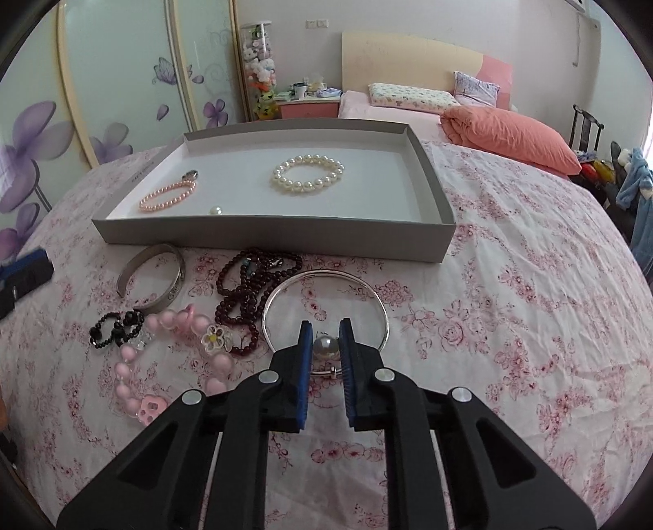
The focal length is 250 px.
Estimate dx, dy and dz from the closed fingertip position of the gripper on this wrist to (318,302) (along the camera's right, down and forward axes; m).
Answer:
(-0.006, -0.014, 0.018)

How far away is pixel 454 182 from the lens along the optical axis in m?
0.23

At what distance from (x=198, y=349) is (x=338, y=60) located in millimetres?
2215

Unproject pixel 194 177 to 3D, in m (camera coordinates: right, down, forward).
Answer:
(-0.154, -0.102, 0.254)

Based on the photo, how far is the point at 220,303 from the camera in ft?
0.48

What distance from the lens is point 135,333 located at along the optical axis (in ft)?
0.40

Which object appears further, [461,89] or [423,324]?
[461,89]

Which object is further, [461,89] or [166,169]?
[461,89]

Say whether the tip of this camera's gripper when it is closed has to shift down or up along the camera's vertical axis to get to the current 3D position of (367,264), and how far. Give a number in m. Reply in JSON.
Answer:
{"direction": "up", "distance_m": 0.037}

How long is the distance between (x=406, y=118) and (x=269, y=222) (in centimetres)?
146.2

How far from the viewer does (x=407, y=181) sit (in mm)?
230

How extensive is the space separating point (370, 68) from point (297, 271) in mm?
2079

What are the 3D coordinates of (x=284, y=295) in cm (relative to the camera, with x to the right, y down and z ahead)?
(-2.5, 1.9, 15.1)

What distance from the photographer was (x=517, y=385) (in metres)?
0.10

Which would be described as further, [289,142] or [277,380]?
[289,142]

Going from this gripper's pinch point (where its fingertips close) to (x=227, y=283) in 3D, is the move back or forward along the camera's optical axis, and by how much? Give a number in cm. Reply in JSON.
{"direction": "forward", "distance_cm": 2.9}

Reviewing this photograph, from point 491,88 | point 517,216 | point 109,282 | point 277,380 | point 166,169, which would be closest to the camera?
point 277,380

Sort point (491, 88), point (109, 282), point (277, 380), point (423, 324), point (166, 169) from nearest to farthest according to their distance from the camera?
point (277, 380)
point (423, 324)
point (109, 282)
point (166, 169)
point (491, 88)

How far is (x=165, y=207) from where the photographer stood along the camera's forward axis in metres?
0.22

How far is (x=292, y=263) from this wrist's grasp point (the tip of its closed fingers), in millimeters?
58

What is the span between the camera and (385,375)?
73mm

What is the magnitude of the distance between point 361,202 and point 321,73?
2.09 metres

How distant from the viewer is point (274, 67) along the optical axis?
1.61 meters

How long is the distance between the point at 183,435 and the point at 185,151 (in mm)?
381

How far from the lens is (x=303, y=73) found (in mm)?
1649

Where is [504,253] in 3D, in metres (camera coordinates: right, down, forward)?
(0.145, -0.009, 0.168)
